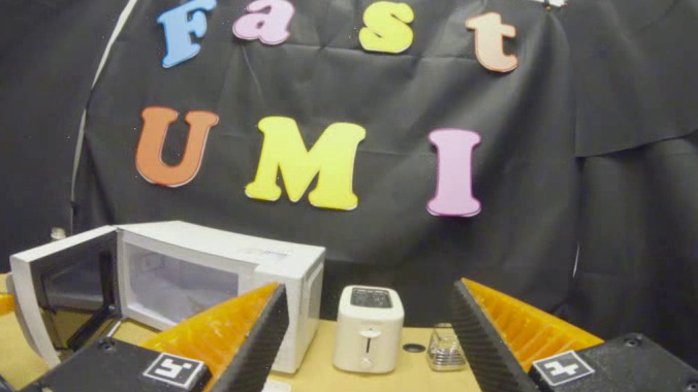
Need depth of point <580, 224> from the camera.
949 millimetres.
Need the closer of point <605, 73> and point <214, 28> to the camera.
Point <605, 73>.
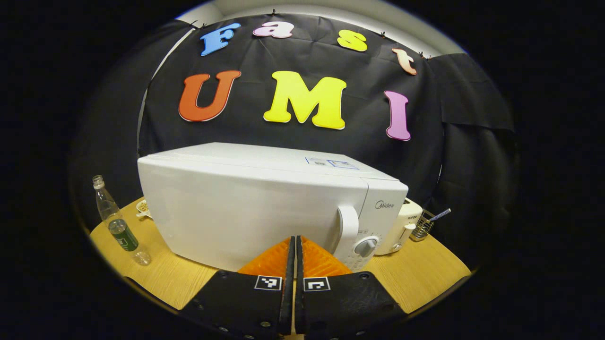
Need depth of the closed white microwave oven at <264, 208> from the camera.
151 millimetres.
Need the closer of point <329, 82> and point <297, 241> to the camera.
Point <297, 241>.
